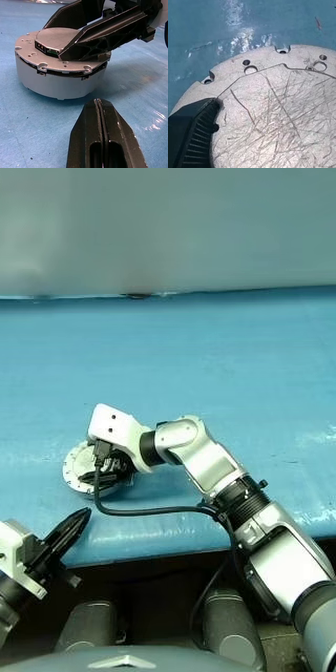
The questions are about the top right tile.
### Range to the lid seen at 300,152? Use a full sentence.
The lid seen at 300,152 has a depth from the camera of 8.6 centimeters.

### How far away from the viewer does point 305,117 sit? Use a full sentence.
From where the picture was taken, point 305,117 is about 9.3 centimeters away.

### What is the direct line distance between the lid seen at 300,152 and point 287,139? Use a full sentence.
As the crow flies, the lid seen at 300,152 to point 287,139 is 0.6 centimeters.

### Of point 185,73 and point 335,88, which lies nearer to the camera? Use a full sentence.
In the comparison between point 185,73 and point 335,88, the closer to the camera is point 335,88.

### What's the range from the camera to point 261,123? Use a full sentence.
Point 261,123 has a depth from the camera of 9.3 centimeters.

